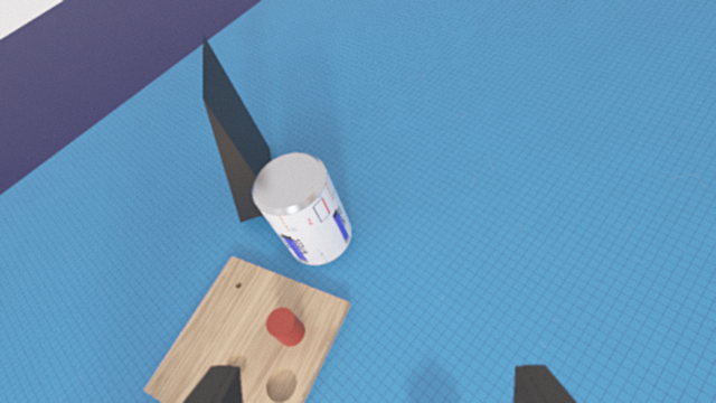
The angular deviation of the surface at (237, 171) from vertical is 0°.
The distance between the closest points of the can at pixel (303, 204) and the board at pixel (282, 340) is 2.3 centimetres.
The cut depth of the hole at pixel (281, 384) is 0.9 centimetres.
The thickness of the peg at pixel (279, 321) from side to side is 2.8 centimetres.
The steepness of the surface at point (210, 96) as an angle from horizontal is 90°.
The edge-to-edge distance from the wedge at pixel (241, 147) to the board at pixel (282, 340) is 5.2 centimetres.
